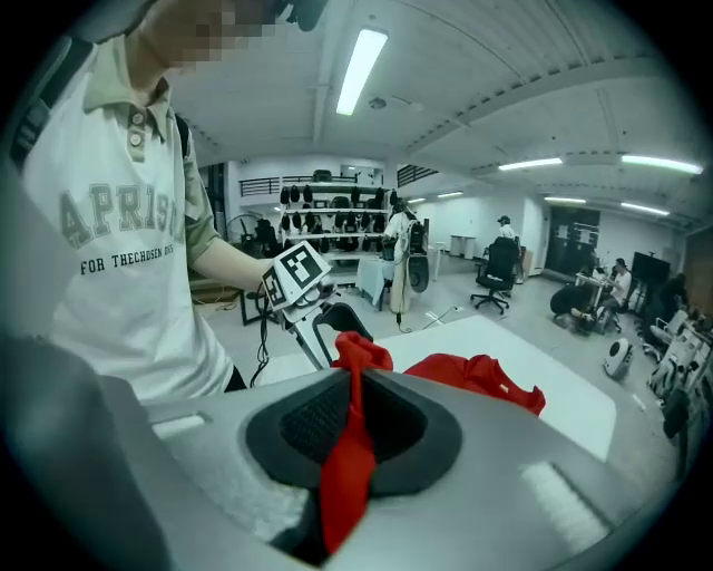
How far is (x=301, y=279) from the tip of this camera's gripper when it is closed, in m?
0.159

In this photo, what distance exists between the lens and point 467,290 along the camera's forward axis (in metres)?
3.063

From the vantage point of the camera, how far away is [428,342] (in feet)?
1.612

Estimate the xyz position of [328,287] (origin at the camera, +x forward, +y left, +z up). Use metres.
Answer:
(0.264, 0.044, -0.001)

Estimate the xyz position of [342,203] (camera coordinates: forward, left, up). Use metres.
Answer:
(2.773, 0.230, 1.461)

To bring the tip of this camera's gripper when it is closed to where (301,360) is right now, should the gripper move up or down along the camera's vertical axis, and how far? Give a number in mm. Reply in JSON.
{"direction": "down", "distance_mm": 149}

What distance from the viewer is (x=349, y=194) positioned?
9.606ft

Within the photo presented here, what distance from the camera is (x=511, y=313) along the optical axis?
6.904ft

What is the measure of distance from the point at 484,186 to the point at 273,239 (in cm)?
614.3

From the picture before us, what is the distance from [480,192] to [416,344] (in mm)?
6143

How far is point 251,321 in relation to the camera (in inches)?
78.75

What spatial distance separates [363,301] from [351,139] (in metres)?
3.061

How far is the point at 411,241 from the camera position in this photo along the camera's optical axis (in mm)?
2036

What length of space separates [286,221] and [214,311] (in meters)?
1.877

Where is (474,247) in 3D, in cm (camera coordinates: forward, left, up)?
(482.1, -390.4, 131.4)

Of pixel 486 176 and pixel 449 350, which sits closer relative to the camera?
pixel 449 350

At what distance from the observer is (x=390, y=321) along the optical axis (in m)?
2.136

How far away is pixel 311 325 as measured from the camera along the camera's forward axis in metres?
0.244

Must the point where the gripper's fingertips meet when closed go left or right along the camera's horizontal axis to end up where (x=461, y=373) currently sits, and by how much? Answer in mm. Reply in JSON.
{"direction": "right", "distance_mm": 250}

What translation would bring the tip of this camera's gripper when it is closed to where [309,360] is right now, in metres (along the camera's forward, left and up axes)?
(0.323, 0.120, -0.149)

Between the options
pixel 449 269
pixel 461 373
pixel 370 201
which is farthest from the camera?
pixel 449 269

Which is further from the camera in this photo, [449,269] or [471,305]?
[449,269]

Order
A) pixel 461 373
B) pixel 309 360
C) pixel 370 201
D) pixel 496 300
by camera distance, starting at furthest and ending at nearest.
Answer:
1. pixel 370 201
2. pixel 496 300
3. pixel 309 360
4. pixel 461 373

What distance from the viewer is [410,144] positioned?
271.7 centimetres

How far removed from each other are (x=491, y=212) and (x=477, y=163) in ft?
5.706

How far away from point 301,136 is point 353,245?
247.6 centimetres

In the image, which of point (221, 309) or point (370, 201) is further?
point (370, 201)
